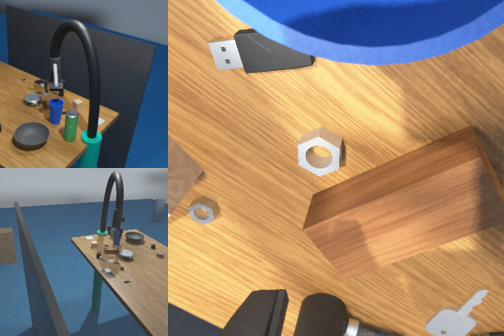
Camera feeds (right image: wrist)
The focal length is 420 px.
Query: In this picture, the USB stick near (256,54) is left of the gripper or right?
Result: Left
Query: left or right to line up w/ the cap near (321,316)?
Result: Left
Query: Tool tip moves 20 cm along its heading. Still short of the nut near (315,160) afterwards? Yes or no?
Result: No
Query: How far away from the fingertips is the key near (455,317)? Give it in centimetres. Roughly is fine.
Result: ~17 cm
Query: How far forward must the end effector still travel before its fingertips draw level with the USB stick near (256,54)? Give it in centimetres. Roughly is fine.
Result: ~9 cm
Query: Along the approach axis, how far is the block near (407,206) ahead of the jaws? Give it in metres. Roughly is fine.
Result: ~0.07 m
